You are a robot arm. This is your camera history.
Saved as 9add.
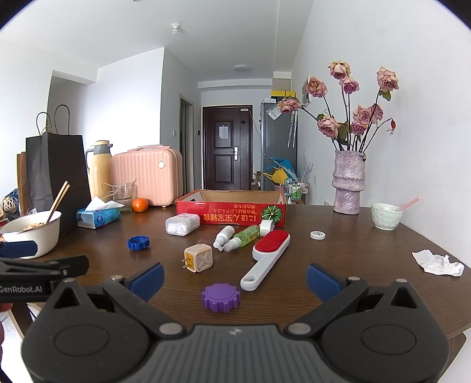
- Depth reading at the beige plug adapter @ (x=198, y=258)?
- Roughly 377mm
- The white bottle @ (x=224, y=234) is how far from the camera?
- Roughly 500mm
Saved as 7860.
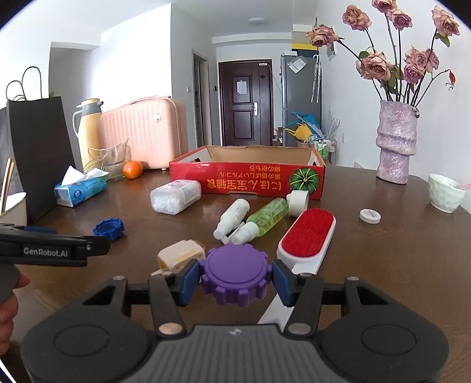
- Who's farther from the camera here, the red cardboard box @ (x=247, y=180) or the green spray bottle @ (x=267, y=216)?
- The red cardboard box
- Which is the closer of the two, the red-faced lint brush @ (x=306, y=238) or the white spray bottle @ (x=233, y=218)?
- The red-faced lint brush
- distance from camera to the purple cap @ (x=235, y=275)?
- Roughly 128mm
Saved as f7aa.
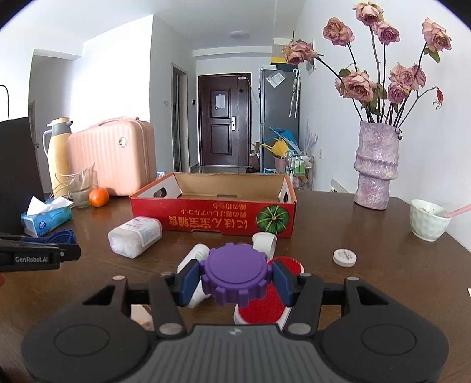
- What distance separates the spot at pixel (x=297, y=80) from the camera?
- Roughly 2526mm
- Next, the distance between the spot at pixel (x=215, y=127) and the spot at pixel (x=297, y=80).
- Roughly 2401mm
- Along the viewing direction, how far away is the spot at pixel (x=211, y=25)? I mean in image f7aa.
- Roughly 2514mm
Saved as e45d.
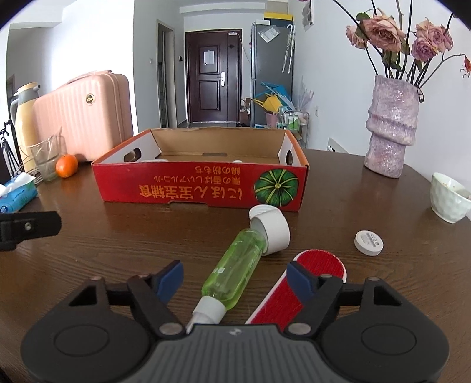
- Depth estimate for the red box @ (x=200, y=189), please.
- Roughly 294mm
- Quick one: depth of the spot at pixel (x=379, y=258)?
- Roughly 223mm
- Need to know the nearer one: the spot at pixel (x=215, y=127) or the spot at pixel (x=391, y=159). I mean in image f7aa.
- The spot at pixel (x=391, y=159)
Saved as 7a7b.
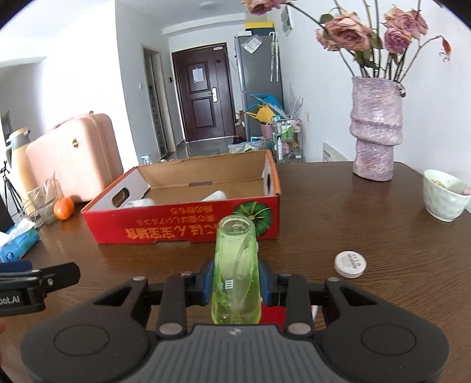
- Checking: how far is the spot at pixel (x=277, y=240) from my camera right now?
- Roughly 306mm
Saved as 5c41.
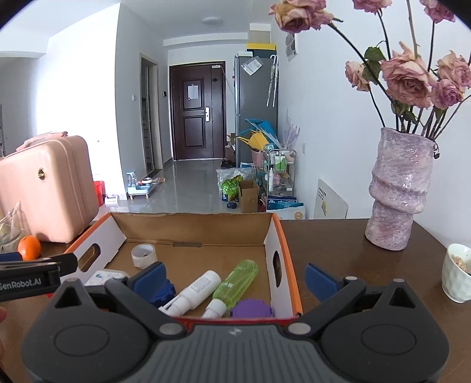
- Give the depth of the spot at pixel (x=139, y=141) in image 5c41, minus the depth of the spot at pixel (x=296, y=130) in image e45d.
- 1165mm
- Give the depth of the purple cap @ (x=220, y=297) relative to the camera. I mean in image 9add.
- Roughly 286mm
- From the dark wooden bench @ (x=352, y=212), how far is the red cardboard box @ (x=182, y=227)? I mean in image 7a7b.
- Roughly 281mm
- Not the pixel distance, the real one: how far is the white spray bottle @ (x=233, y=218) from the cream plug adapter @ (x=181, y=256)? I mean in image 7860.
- Roughly 122mm
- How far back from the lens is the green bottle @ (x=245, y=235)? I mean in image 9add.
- Roughly 489mm
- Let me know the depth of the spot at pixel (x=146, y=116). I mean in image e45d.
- Roughly 2677mm
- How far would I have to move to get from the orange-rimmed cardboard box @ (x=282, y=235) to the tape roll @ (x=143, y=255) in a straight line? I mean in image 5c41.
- Roughly 241mm
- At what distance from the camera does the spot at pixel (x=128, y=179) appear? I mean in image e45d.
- Roughly 294mm
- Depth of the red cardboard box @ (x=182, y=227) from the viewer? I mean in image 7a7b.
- Roughly 305mm
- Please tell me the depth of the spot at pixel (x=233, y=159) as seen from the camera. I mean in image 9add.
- Roughly 4969mm
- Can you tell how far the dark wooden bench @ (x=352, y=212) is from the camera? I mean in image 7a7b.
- Roughly 343mm
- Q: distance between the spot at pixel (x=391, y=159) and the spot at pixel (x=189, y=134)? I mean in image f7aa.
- Roughly 4107mm
